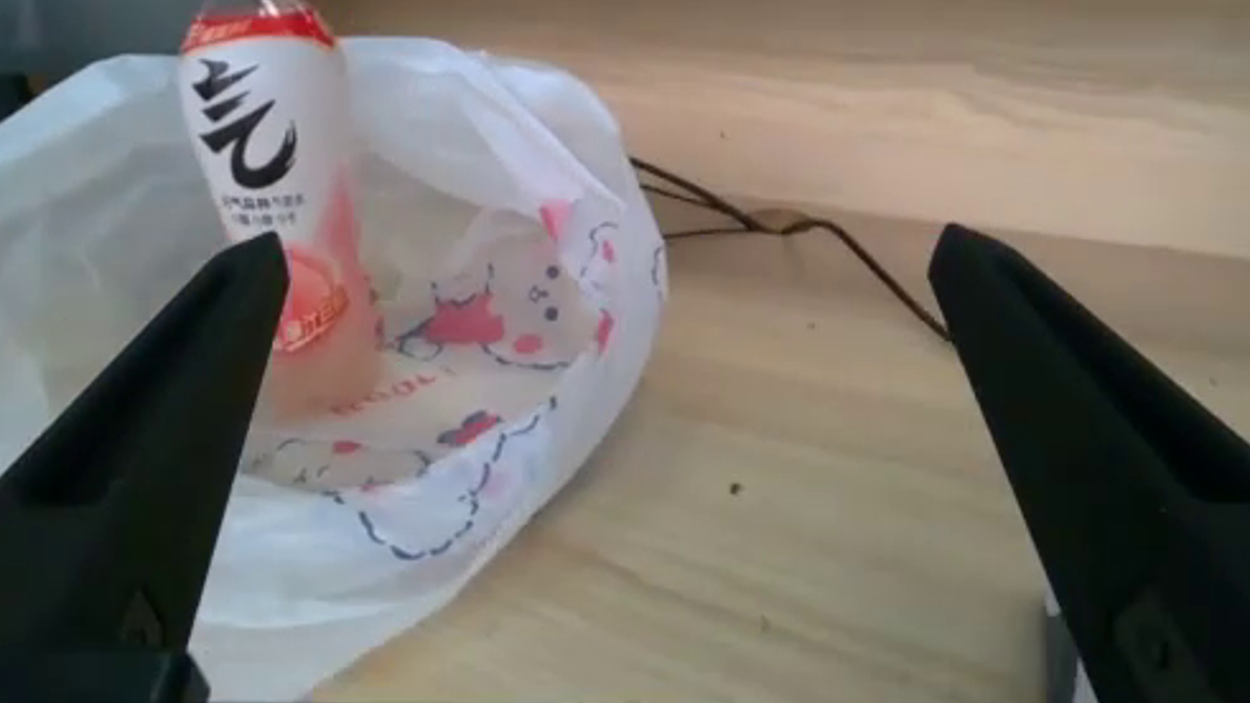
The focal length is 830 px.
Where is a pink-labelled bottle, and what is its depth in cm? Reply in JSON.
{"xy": [266, 98], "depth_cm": 31.5}
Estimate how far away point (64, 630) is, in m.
0.07
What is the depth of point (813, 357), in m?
0.40
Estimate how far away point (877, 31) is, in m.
0.50
